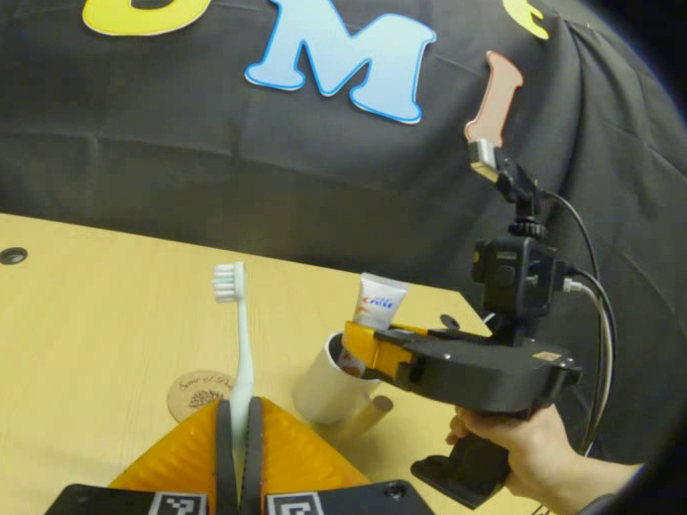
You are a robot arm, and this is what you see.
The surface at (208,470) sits 6.8 cm from the camera.
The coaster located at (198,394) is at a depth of 32.9 cm.
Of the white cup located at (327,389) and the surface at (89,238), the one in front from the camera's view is the white cup located at (327,389).
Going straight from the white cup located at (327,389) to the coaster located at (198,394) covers 15.8 cm.
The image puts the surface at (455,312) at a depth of 83.5 cm.
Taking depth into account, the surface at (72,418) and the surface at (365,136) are 80.9 cm apart.
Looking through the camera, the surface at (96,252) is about 46.9 cm away.
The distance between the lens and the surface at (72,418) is 21.3 cm.
